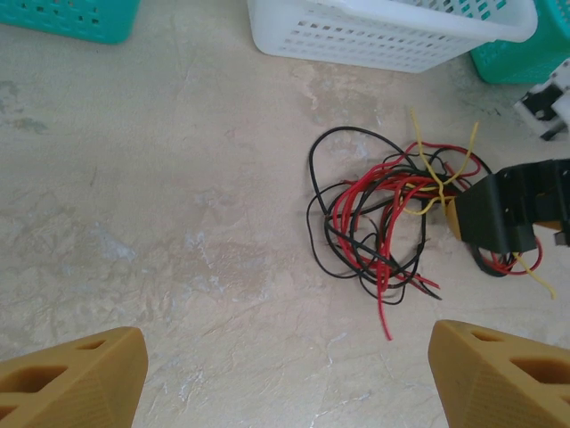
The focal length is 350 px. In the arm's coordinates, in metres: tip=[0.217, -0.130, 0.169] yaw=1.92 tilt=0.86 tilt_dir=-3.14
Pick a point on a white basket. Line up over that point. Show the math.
White basket: pixel (411, 36)
Spot straight below the gripper: (198, 334)
Error right in the image ≈ 0.137 m
Error up in the image ≈ 0.228 m
Image right, in the arm's axes = (cos(yaw), sin(yaw)) = (cos(1.92), sin(1.92)) = (-0.342, 0.940)
Image up, in the arm's axes = (-sin(yaw), cos(yaw)) = (-0.940, -0.342)
Move = error right × image right + error up × image up = 0.137 × (-0.342, 0.940) + 0.228 × (-0.940, -0.342) = (-0.261, 0.051) m
Goal = tip + move = (0.217, -0.130) + (-0.261, 0.051) = (-0.044, -0.079) m
Distance to move = √((-0.261)² + 0.051²) = 0.266 m
Already lined up (within 0.02 m)? 0.266 ≥ 0.02, so no
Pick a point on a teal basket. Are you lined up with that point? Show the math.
Teal basket: pixel (101, 21)
Spot straight below the gripper: (198, 334)
Error right in the image ≈ -0.088 m
Error up in the image ≈ 0.199 m
Image right, in the arm's axes = (cos(yaw), sin(yaw)) = (cos(1.92), sin(1.92)) = (-0.342, 0.940)
Image up, in the arm's axes = (-sin(yaw), cos(yaw)) = (-0.940, -0.342)
Move = error right × image right + error up × image up = -0.088 × (-0.342, 0.940) + 0.199 × (-0.940, -0.342) = (-0.157, -0.151) m
Goal = tip + move = (0.217, -0.130) + (-0.157, -0.151) = (0.060, -0.281) m
Distance to move = √((-0.157)² + (-0.151)²) = 0.218 m
Lined up (within 0.02 m)? 0.218 ≥ 0.02, so no
